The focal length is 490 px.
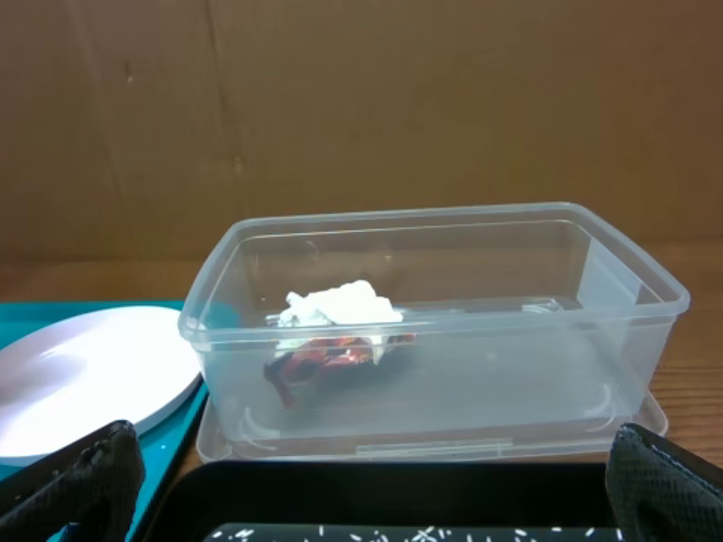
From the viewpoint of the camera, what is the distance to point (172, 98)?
21.77 inches

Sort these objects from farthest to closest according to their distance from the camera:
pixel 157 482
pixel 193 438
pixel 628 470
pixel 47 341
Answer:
pixel 47 341, pixel 193 438, pixel 157 482, pixel 628 470

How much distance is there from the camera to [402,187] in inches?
23.41

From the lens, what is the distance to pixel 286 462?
0.27 metres

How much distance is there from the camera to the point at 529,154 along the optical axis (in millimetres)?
571

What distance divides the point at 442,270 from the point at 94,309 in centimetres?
34.8

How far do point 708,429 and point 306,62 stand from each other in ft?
1.62

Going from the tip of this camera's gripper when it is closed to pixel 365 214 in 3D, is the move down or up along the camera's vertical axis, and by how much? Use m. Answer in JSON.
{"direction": "up", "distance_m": 0.086}

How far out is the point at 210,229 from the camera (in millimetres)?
627

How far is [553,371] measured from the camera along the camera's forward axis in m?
0.30

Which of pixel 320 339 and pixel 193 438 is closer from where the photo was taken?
pixel 320 339

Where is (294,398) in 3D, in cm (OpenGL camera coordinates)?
(-4.2, -8.1, -31.3)

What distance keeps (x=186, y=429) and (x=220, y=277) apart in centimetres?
10.9

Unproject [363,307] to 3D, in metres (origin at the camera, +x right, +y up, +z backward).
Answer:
(0.002, -0.031, -0.417)

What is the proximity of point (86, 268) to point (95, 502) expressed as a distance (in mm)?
622

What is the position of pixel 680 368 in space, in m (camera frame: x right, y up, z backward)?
(0.256, -0.078, -0.384)

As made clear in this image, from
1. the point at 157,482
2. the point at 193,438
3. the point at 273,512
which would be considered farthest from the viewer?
the point at 193,438

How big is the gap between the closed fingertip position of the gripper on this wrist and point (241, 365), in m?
0.21

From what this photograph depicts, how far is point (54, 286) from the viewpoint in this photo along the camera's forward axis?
58.3 cm

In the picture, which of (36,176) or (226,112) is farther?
(36,176)

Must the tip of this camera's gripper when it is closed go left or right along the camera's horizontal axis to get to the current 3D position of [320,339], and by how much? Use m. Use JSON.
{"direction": "left", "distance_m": 0.026}

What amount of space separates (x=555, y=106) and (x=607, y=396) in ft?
1.17

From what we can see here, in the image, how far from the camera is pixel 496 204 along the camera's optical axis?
60.1 cm

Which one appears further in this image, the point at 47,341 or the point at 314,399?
the point at 47,341

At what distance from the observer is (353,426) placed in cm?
32.6

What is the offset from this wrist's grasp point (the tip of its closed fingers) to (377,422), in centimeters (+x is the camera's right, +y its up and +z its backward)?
(0.9, -6.6, -22.9)
